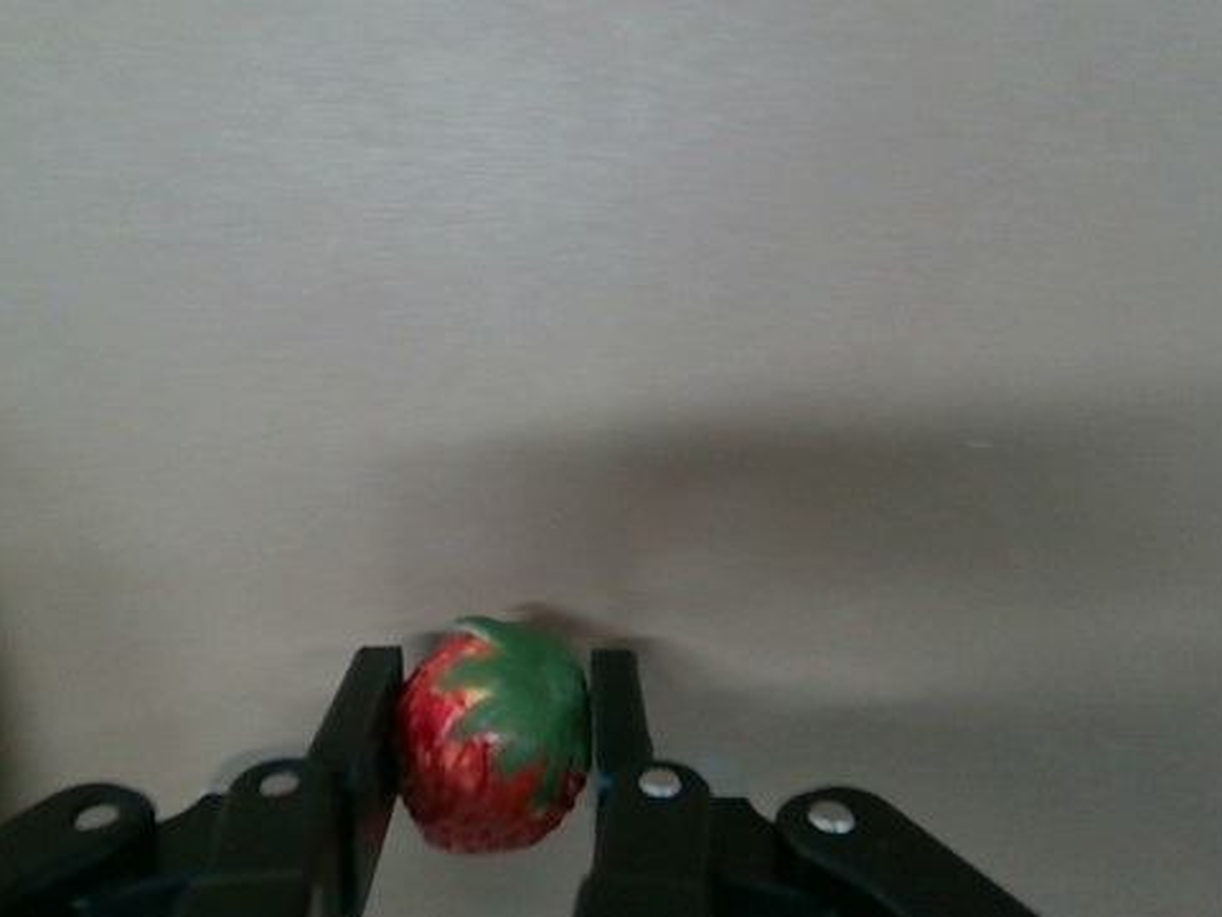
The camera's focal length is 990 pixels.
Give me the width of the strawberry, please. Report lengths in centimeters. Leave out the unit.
2.7
